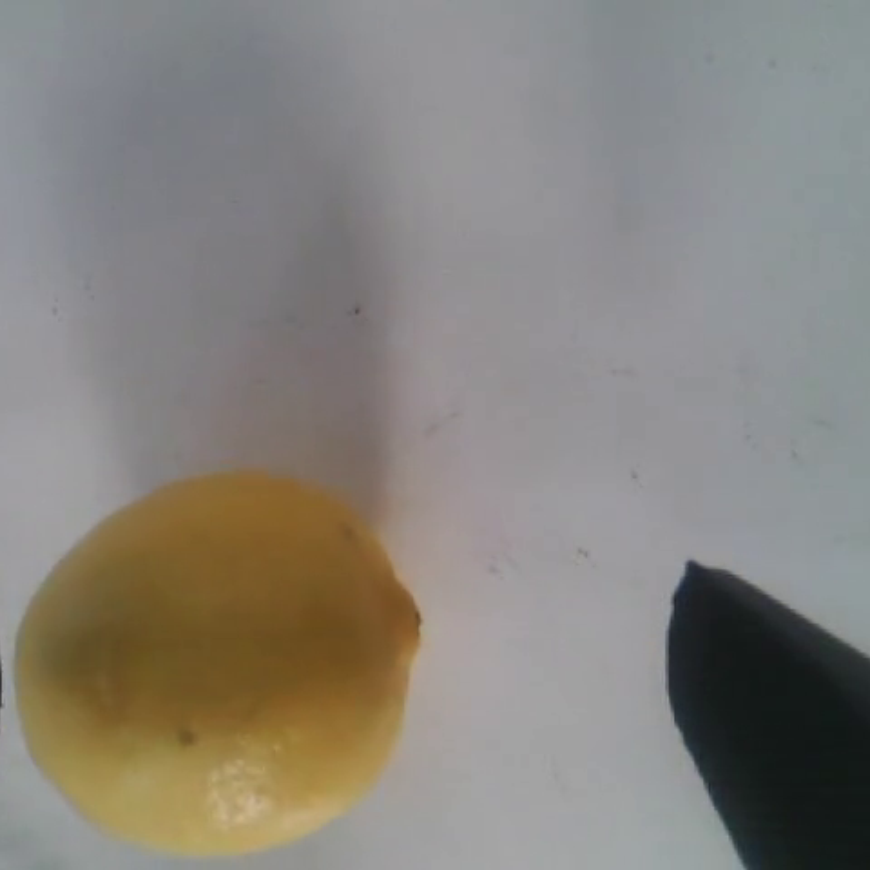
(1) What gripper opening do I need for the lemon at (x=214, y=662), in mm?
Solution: about 59 mm
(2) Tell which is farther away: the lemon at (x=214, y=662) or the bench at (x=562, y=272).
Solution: the bench
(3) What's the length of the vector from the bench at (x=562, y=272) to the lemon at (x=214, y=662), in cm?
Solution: about 8.9 cm
